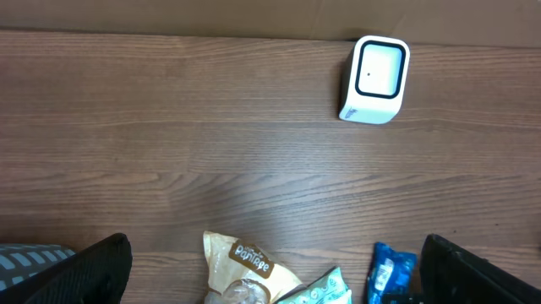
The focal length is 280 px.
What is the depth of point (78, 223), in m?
0.430
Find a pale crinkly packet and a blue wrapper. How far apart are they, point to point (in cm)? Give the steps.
Pale crinkly packet: at (250, 279), depth ≈ 38.1 cm
Blue wrapper: at (390, 277), depth ≈ 42.1 cm
Difference across the image ≈ 21.3 cm
Depth difference = 42.1 - 38.1 = 4.0 cm
Distance = √(difference across the image² + depth difference²) = √(21.3² + 4.0²) = 21.7 cm
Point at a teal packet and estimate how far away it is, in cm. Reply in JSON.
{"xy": [327, 291], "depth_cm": 40.3}
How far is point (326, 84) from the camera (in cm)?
50.0
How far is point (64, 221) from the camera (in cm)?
42.9
